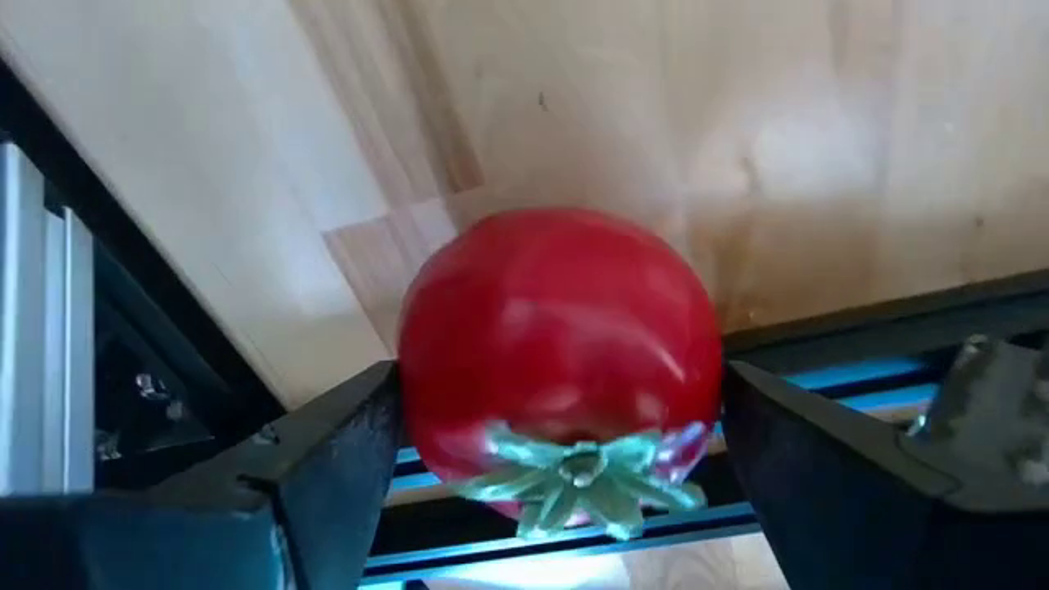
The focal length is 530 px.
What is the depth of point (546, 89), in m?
0.119
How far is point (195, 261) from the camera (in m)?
0.151
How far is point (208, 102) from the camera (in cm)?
12.5
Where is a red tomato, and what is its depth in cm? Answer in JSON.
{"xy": [563, 343], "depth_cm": 8.7}
